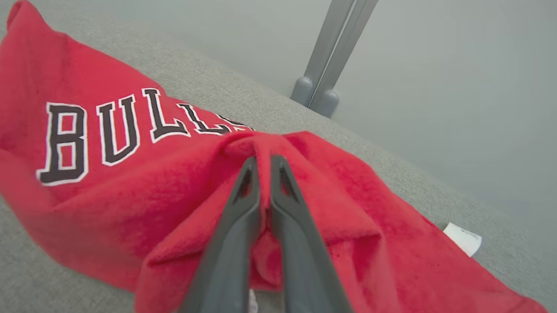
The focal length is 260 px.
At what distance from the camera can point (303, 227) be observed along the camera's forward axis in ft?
0.239

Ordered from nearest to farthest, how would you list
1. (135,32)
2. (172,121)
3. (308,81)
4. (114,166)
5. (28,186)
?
1. (28,186)
2. (114,166)
3. (172,121)
4. (135,32)
5. (308,81)

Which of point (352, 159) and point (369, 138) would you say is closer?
point (352, 159)

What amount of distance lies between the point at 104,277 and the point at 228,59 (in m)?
0.597

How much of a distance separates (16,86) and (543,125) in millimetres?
664

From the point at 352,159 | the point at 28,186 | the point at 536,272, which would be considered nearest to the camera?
the point at 28,186

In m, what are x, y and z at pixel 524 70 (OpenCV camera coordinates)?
(0.377, -0.132, 0.416)

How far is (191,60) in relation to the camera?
12.10 inches

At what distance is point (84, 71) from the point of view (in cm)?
18.4

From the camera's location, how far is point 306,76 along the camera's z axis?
58.1 cm

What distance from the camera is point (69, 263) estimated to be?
126 mm

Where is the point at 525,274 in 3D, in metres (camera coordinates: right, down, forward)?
(0.207, 0.099, 0.234)

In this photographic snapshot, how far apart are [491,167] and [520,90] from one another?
0.157 metres

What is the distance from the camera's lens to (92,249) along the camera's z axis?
115 mm

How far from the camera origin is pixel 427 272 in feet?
0.604

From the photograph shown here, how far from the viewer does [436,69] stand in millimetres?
465

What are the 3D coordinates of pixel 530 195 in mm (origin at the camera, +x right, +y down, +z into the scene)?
(474, 72, 523)

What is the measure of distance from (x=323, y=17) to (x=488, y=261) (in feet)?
1.469

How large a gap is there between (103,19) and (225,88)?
199 mm

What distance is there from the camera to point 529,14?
373 mm

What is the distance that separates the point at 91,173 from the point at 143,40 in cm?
22.9

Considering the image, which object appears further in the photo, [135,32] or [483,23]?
[483,23]

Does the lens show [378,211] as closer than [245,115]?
Yes
